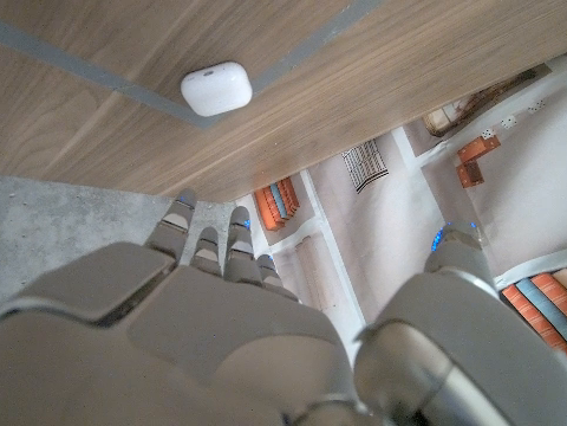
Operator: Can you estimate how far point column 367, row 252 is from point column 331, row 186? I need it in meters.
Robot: About 0.13 m
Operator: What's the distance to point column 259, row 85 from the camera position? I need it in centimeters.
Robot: About 27 cm
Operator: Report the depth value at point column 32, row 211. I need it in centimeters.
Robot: About 33 cm
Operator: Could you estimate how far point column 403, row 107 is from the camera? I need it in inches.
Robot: About 15 in
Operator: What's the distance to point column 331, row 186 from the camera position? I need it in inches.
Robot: About 19 in
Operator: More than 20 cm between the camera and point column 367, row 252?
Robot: Yes
